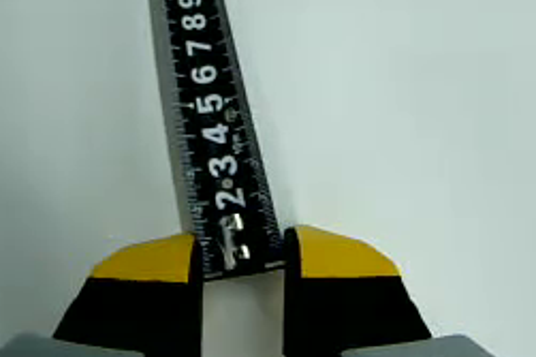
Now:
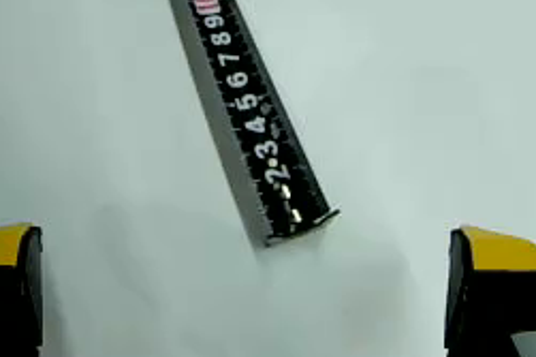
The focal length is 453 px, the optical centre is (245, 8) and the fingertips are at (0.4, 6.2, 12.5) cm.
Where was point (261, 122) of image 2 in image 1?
[222, 131]
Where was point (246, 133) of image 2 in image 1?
[201, 143]
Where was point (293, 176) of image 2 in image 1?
[249, 205]
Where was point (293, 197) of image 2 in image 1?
[245, 231]
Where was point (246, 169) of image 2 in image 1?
[193, 188]
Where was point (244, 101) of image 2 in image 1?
[207, 102]
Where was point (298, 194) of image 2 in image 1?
[251, 228]
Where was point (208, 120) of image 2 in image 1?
[164, 119]
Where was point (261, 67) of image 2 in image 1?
[234, 62]
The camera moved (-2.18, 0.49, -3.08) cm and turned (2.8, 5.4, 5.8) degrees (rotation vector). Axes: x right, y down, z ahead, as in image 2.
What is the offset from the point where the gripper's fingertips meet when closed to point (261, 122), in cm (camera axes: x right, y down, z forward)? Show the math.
In image 1: (222, 131)
Lens distortion: small
With the camera's turn undone = (222, 131) rotated by (-2.8, -5.4, -5.8) degrees = (192, 160)
Parallax in x = 192 - 261 = -69 px
Pixels from centre = 192 - 245 = -53 px
Depth = (focal length * move right - pixels from centre * move ahead) / parallax = (453 * (-2.18) - (-53) * (-3.08)) / (-69) = (-987.54 - 163.24) / (-69) = -1150.78 / (-69) = 16.7 cm
Right of the camera = (x - centre x) * depth / focal length = (261 - 245) * 16.7 / 453 = 0.6 cm
Down from the camera = (y - centre y) * depth / focal length = (122 - 8) * 16.7 / 453 = 4.2 cm
From the fingertips = (right, down, depth) - fingertips = (0.6, 4.2, 16.7) - (0.4, 6.2, 12.5) = (0.2, -2.0, 4.2) cm
Would closing now pinch that exact spot? no
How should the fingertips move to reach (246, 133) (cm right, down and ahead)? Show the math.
In image 1: (201, 143)
Lens distortion: small
With the camera's turn undone = (201, 143) rotated by (-2.8, -5.4, -5.8) degrees = (172, 175)
Parallax in x = 172 - 246 = -74 px
Pixels from centre = 172 - 245 = -73 px
Depth = (focal length * move right - pixels from centre * move ahead) / parallax = (453 * (-2.18) - (-73) * (-3.08)) / (-74) = (-987.54 - 224.84) / (-74) = -1212.38 / (-74) = 16.4 cm
Right of the camera ≈ 0.1 cm
Down from the camera ≈ 4.7 cm
From the fingertips = (right, down, depth) - fingertips = (0.1, 4.7, 16.4) - (0.4, 6.2, 12.5) = (-0.3, -1.5, 3.9) cm
Would closing now pinch that exact spot? no
